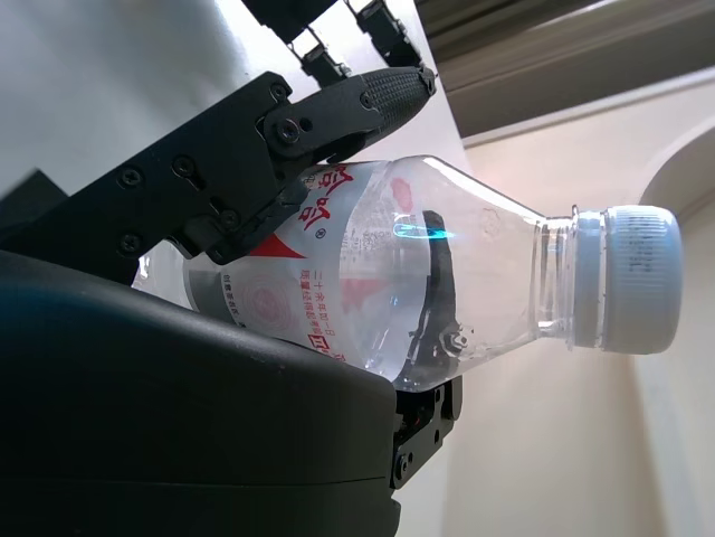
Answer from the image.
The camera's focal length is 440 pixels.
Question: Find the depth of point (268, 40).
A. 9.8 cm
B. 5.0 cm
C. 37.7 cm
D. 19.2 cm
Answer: C

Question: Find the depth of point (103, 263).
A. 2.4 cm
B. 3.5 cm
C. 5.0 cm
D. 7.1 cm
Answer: D

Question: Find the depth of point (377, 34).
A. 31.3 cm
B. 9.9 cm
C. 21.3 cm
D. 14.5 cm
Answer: A

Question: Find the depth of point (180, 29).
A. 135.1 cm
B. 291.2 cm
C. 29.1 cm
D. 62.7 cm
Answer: C

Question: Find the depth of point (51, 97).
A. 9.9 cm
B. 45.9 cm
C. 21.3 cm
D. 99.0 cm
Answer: C

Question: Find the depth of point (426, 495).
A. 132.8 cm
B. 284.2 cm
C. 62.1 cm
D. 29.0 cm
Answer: C

